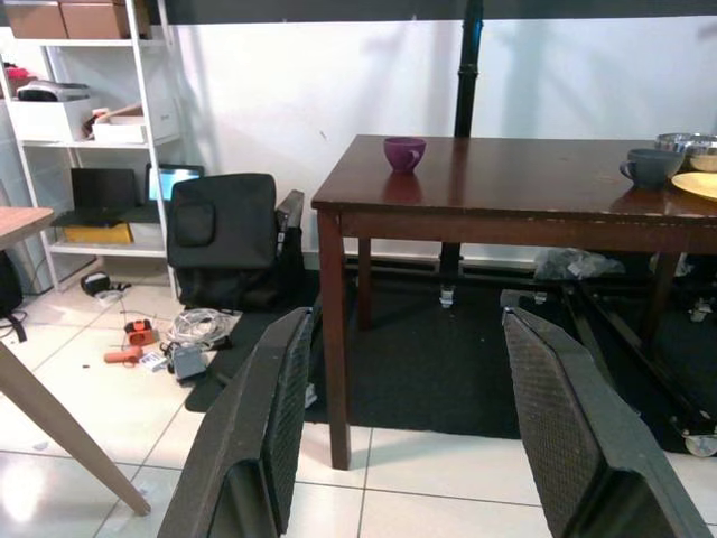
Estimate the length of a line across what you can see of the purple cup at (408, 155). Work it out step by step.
True span ≈ 7.4 cm
Edges: (385, 155), (422, 155)
Apparent span = 422 - 385 = 37 px
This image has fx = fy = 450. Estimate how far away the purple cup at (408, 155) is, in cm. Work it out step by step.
Depth = focal length * true span / apparent span = 450 * 7.4 / 37 = 90.0 cm
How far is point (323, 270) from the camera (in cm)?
80.0
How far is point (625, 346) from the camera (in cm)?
124.4
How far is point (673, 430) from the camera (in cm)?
107.2
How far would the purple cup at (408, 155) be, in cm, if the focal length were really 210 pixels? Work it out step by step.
Depth = focal length * true span / apparent span = 210 * 7.4 / 37 = 42.0 cm
